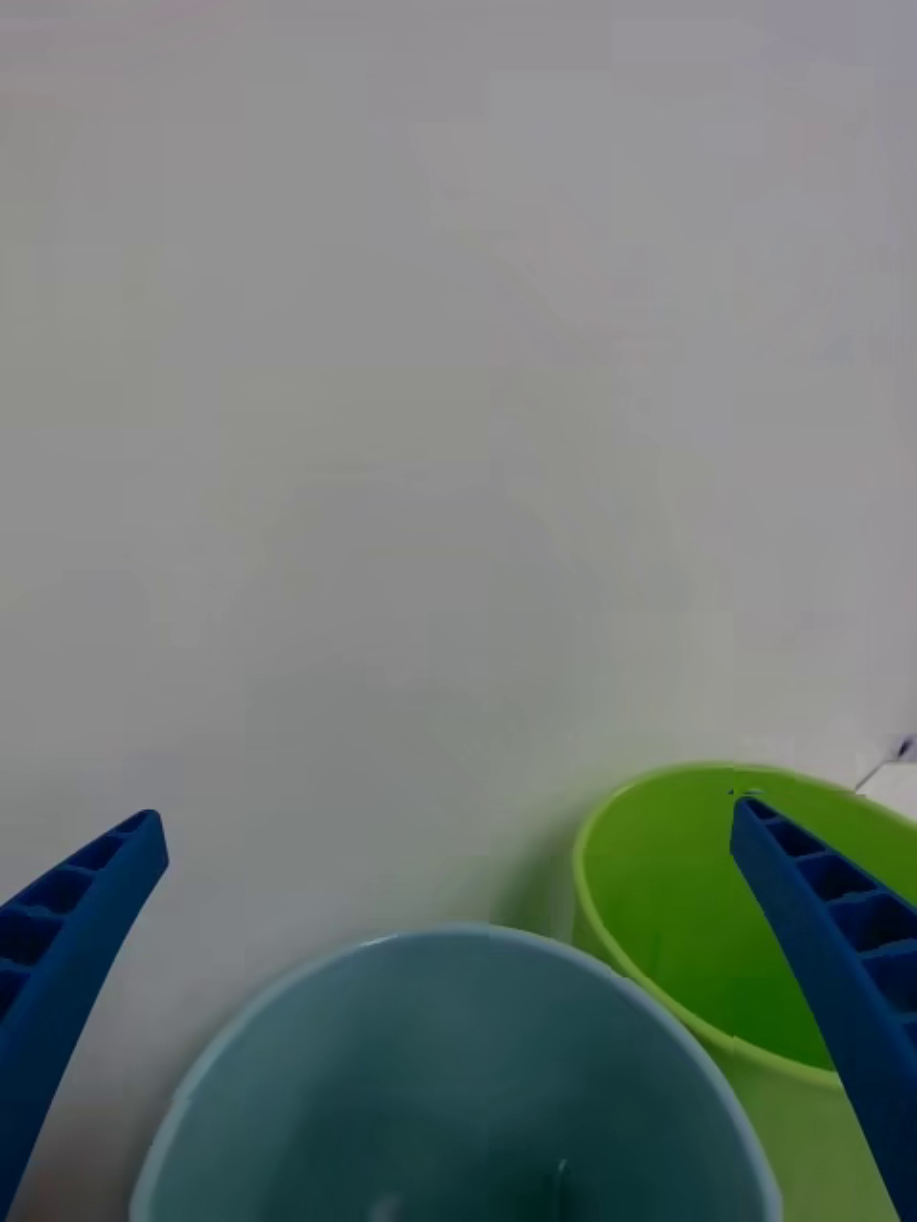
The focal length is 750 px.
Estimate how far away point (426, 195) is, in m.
0.198
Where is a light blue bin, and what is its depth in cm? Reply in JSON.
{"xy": [438, 1072], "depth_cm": 28.0}
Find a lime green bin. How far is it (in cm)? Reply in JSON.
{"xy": [669, 900], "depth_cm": 37.3}
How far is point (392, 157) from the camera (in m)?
0.188
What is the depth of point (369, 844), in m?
0.267
